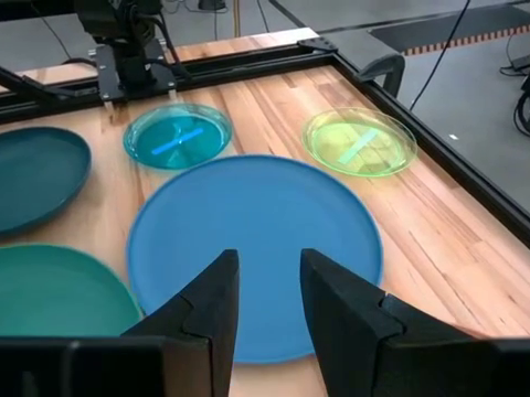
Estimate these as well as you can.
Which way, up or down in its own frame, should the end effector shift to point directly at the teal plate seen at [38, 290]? down
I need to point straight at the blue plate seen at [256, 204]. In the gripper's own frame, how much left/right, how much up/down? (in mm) 8 millimetres to the right; 98 millimetres down
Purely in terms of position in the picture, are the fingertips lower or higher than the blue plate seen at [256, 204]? lower
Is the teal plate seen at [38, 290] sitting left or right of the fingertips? left
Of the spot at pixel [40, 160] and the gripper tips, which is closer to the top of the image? the spot at pixel [40, 160]
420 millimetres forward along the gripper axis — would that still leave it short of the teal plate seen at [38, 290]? no
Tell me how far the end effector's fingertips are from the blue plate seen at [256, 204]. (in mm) about 315 millimetres
